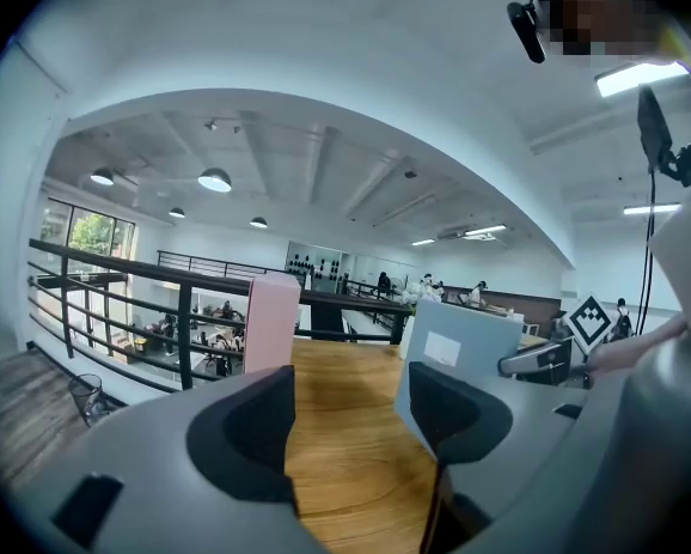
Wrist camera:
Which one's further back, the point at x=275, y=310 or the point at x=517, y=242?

The point at x=517, y=242

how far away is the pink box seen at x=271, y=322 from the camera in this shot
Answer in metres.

0.211m

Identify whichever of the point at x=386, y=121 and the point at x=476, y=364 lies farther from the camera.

The point at x=386, y=121

